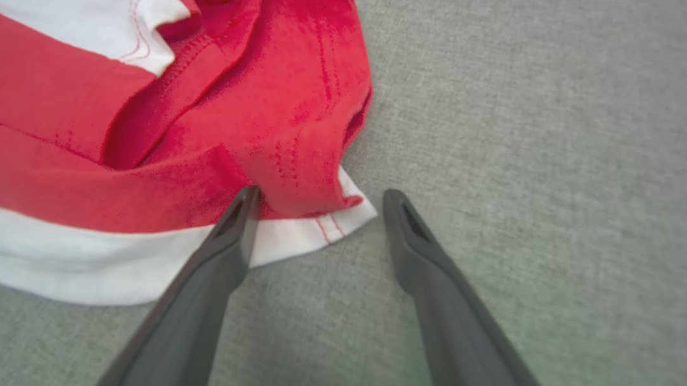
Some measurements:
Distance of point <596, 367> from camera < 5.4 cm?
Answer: No.
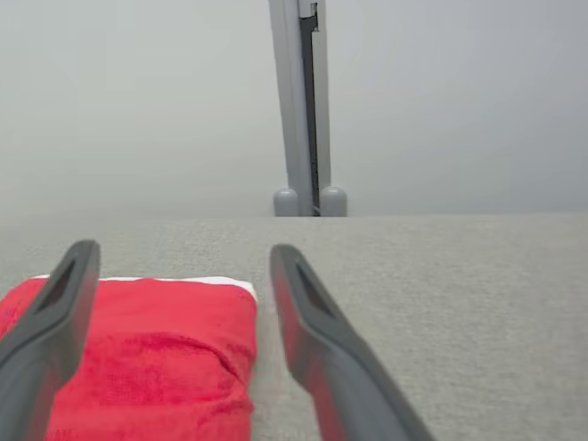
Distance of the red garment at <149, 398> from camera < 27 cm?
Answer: Yes.
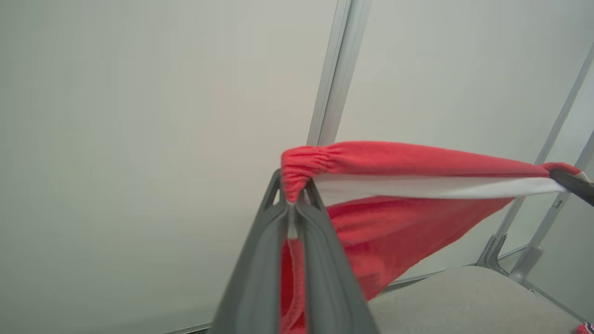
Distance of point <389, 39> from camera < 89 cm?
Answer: Yes.
